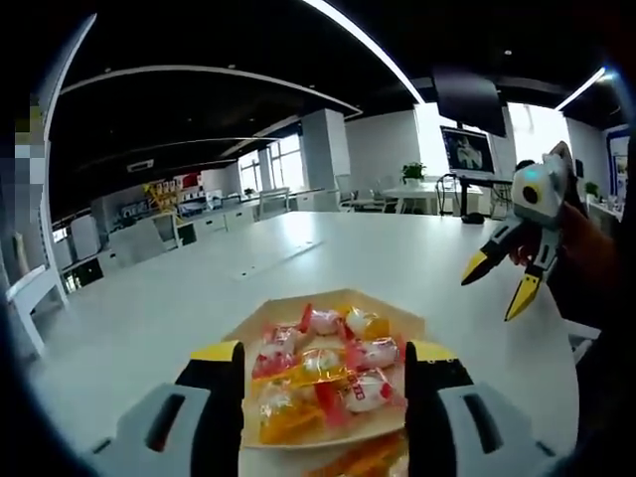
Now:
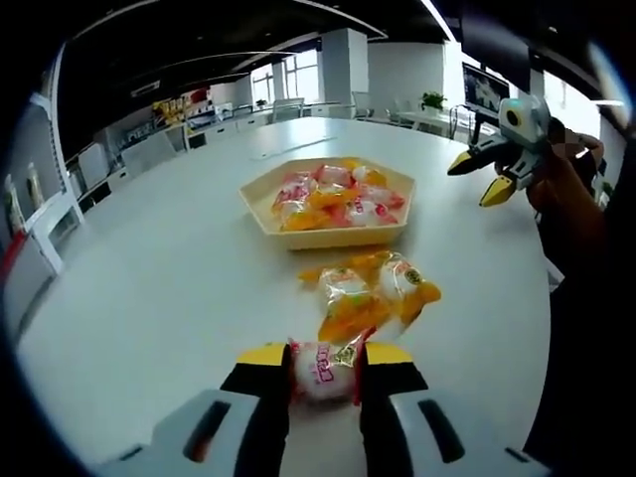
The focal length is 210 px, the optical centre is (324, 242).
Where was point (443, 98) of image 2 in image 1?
[422, 166]
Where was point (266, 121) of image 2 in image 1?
[254, 214]
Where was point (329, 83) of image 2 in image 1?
[312, 169]
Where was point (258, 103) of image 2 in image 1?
[246, 192]
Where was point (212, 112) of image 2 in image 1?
[203, 199]
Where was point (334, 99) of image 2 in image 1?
[318, 186]
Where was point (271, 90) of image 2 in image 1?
[258, 178]
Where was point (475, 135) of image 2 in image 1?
[463, 201]
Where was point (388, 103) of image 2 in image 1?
[370, 183]
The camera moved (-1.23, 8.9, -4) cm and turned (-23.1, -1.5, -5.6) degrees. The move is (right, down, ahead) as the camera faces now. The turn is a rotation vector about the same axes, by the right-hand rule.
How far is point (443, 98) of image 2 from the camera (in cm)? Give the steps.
In image 1: (422, 166)
Lens distortion: too large to triangulate
Depth ~ 203.8 cm
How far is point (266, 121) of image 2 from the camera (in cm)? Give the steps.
In image 1: (254, 214)
Lens distortion: too large to triangulate
Depth ~ 221.0 cm
